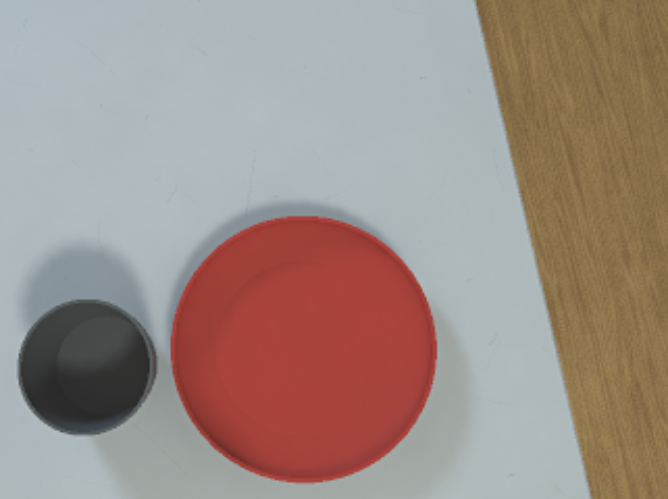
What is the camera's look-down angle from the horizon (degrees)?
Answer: 80 degrees.
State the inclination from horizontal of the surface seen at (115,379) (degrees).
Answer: 0 degrees.
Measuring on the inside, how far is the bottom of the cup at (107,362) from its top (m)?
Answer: 0.04 metres.
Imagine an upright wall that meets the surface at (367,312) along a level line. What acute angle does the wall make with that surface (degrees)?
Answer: 90 degrees.
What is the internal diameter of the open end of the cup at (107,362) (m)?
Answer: 0.06 metres.
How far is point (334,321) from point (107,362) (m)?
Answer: 0.12 metres.
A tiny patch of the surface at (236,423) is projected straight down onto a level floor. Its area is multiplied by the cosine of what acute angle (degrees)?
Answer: 21 degrees.
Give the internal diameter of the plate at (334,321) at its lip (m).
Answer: 0.13 metres.
